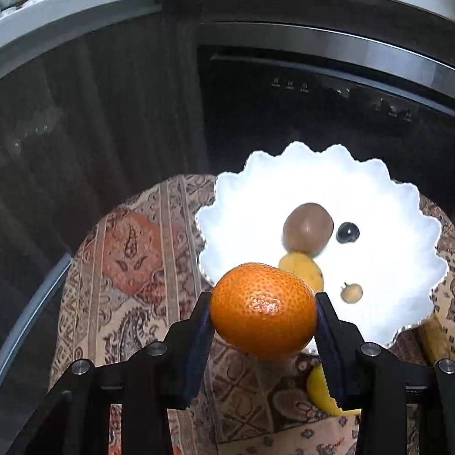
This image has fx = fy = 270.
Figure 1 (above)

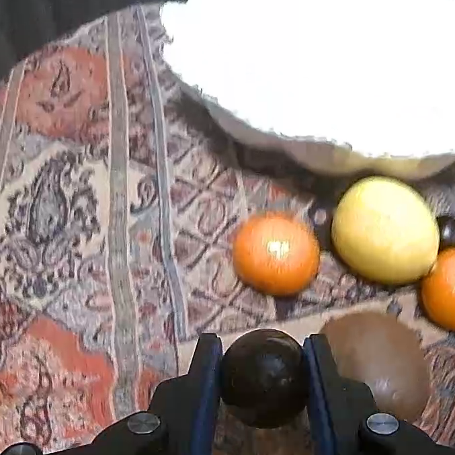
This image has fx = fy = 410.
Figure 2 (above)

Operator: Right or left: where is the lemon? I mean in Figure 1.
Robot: right
